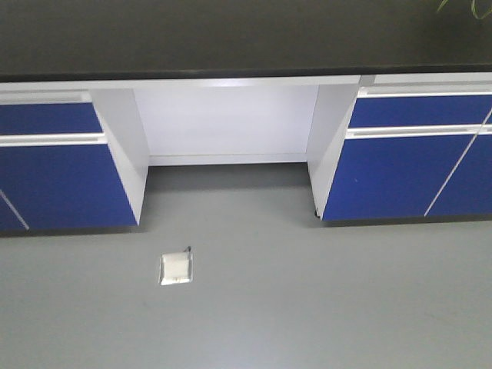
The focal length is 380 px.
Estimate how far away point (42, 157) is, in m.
1.17
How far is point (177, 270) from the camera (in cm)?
140.8
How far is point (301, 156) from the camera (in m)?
1.69
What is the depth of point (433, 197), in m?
1.39
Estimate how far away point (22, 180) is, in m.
1.24
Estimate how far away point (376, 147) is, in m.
1.17
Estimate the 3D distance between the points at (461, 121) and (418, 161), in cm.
18.8
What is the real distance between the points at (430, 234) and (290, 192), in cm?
57.7
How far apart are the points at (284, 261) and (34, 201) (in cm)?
91.9
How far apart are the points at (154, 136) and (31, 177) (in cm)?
49.7
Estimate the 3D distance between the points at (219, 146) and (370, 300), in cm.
85.3
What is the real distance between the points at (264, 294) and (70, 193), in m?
0.76
